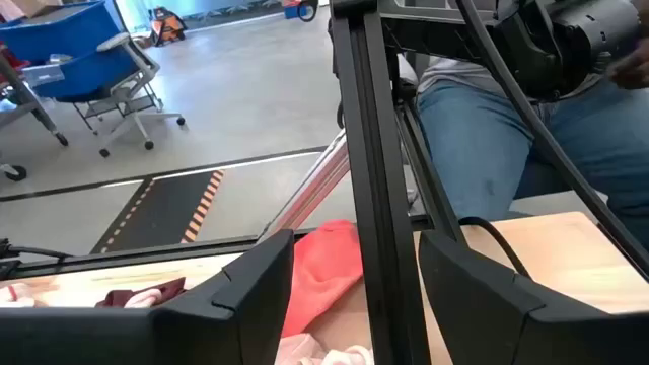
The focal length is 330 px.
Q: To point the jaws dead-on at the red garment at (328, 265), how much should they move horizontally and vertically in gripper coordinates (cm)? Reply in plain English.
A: The sideways and vertical offset from the gripper's axis to the red garment at (328, 265) is 1 cm left and 9 cm down.
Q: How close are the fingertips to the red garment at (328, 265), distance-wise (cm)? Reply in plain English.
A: The separation between the fingertips and the red garment at (328, 265) measures 16 cm.
